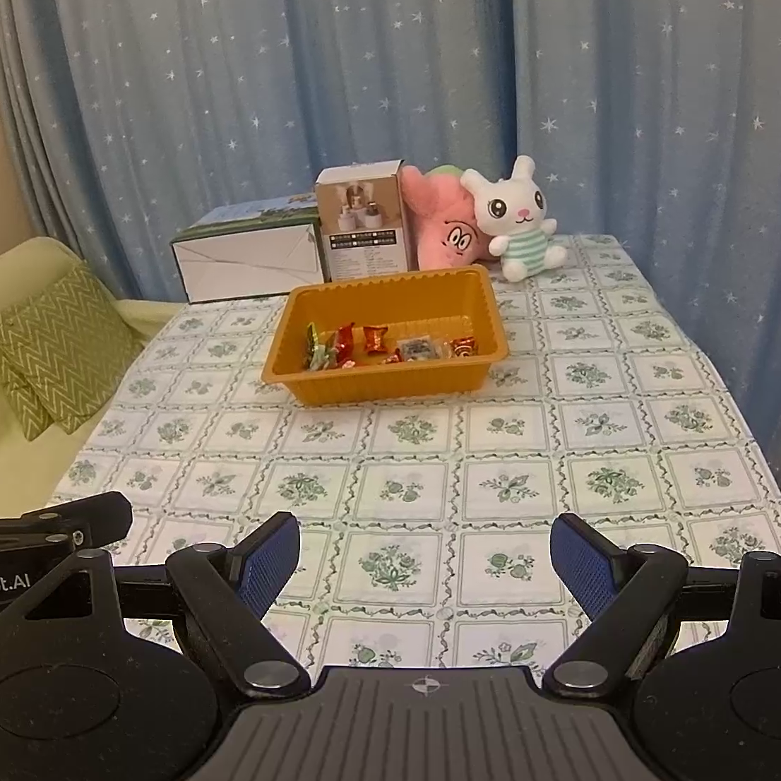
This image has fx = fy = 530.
Where would the zigzag cushion near (67, 339) land, bottom or top, once the image is given a quarter-turn counterclockwise?
A) top B) bottom

B) bottom

Before grasping, the arm should get the zigzag cushion near (67, 339) into the image centre. Should the camera yaw left or right?
A) right B) left

B) left

